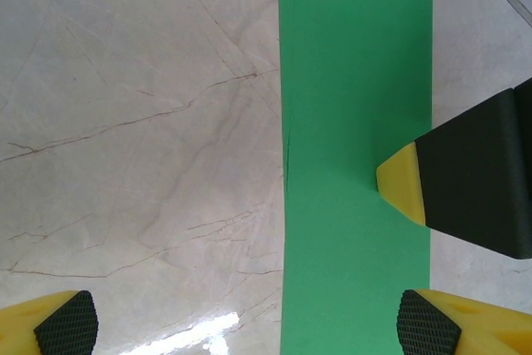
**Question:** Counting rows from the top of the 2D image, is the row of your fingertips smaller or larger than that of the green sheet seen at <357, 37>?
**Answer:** Larger.

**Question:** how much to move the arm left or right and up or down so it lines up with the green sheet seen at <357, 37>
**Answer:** Right 0.063 m and up 0.047 m.

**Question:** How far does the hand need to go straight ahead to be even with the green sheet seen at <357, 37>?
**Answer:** 0.150 m.

